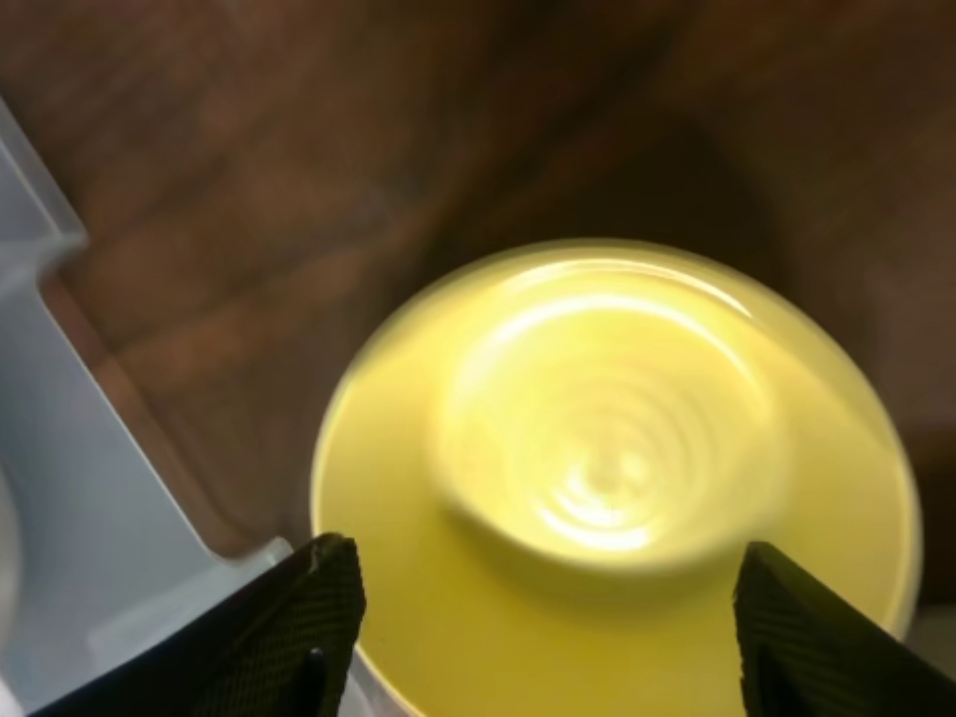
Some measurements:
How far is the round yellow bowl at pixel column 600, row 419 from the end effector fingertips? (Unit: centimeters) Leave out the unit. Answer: 7.9
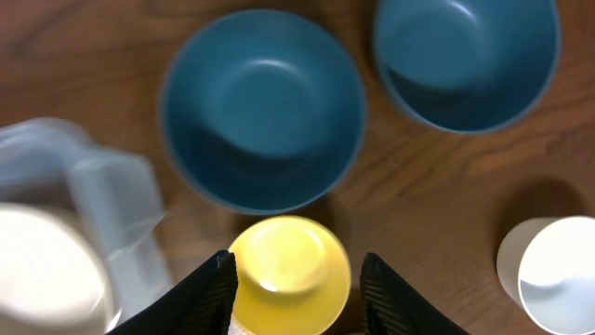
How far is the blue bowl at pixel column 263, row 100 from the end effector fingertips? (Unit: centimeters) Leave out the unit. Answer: 24.6
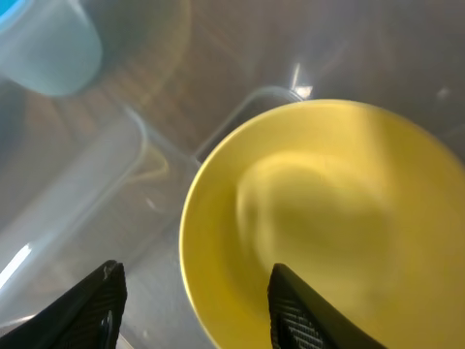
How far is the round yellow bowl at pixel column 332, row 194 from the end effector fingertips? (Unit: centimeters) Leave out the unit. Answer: 10.3
